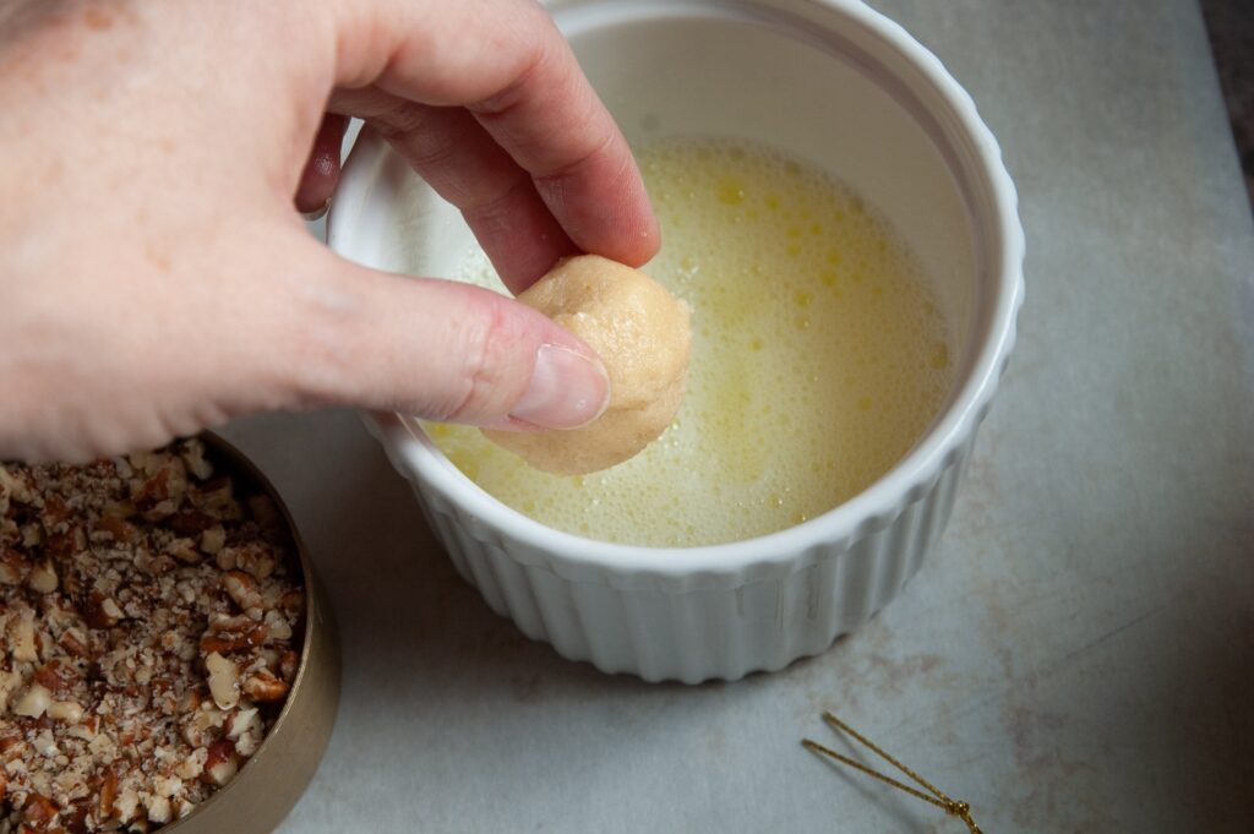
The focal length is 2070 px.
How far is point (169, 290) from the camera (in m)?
0.234
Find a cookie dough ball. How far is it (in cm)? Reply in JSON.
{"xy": [625, 355], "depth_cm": 28.7}
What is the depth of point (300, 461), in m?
0.353
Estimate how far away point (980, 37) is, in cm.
38.1
